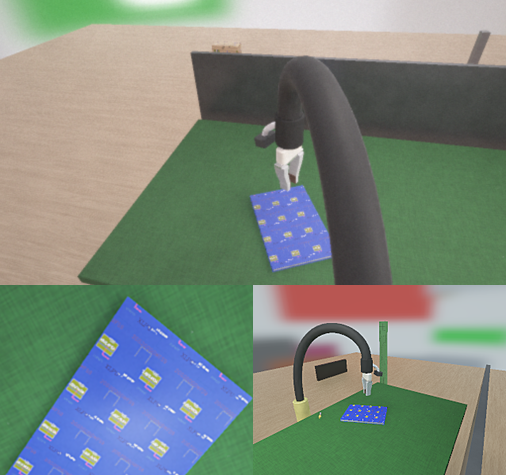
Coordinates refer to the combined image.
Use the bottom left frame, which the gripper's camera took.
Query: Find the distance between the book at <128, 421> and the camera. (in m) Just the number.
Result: 0.215
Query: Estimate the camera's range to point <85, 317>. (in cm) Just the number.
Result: 22.1
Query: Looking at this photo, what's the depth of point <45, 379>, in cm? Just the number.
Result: 22.5
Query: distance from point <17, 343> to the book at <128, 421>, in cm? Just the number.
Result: 14.1
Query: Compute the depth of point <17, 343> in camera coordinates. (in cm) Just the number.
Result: 22.4
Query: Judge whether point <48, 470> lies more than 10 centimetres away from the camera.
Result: yes
